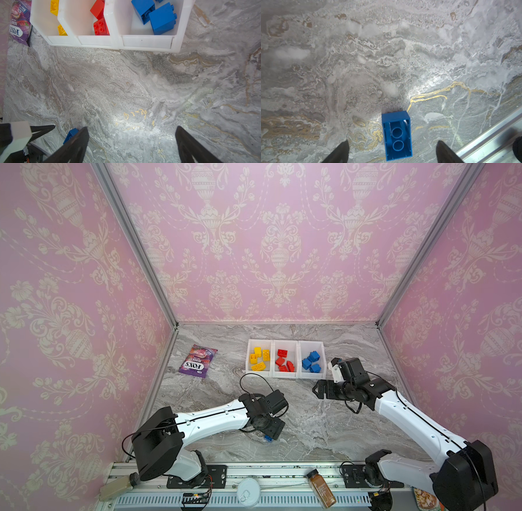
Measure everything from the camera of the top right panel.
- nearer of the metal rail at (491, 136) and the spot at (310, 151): the spot at (310, 151)
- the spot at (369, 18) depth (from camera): 12.2 cm
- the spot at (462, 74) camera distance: 14.6 cm
